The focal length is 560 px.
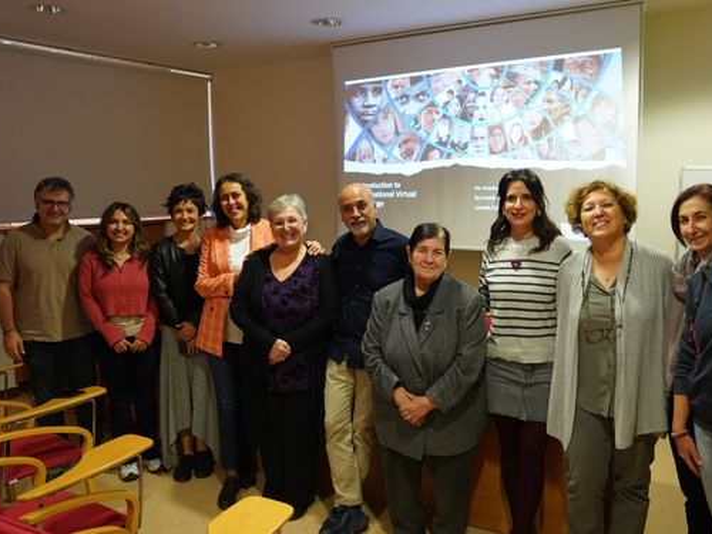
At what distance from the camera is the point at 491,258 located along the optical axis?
228cm

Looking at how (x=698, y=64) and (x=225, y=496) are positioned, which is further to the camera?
(x=698, y=64)

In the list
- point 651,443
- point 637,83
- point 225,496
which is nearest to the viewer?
point 651,443

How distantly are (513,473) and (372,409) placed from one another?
69cm

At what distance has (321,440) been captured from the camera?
9.45ft

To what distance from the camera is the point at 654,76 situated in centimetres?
392

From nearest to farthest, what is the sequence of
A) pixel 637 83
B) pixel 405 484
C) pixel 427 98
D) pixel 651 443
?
pixel 651 443 < pixel 405 484 < pixel 637 83 < pixel 427 98

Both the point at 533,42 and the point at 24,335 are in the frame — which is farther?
the point at 533,42

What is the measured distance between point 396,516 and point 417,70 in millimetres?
3448

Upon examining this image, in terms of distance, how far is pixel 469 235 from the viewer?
452cm

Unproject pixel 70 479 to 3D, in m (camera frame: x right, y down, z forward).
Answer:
(-0.92, 0.69, 1.88)

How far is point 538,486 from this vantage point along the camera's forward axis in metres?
2.20

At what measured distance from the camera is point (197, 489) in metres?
3.12

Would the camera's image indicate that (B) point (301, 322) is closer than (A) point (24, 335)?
Yes

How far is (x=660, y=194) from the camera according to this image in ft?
13.1

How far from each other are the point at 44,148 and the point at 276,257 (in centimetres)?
321

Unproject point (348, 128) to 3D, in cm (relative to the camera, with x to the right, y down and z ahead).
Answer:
(-6, -122, 498)

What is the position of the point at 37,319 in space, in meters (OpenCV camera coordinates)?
(-1.75, 0.29, 3.21)

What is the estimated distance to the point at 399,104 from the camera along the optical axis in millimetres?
4694

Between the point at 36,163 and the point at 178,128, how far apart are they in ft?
4.80

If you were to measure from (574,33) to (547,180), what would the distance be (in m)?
1.03

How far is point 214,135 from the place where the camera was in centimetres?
619

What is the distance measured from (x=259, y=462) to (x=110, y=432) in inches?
42.7
